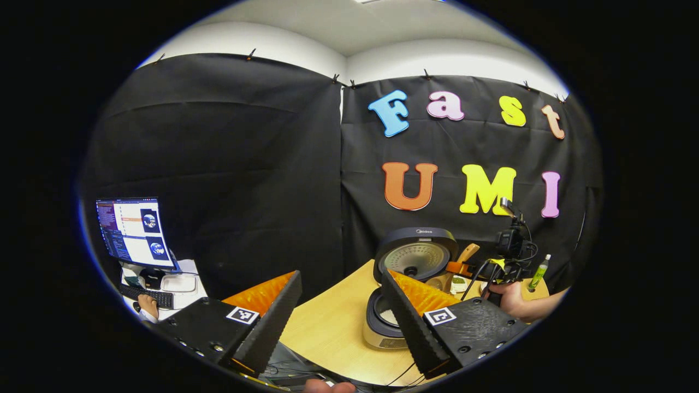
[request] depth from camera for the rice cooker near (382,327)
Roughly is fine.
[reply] 30 cm
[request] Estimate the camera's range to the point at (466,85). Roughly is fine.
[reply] 65 cm
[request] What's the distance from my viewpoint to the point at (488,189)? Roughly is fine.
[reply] 70 cm
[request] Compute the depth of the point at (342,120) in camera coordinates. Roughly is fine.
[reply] 108 cm
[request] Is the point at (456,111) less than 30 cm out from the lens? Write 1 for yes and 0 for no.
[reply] 0
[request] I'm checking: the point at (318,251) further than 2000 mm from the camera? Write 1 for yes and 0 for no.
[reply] 0
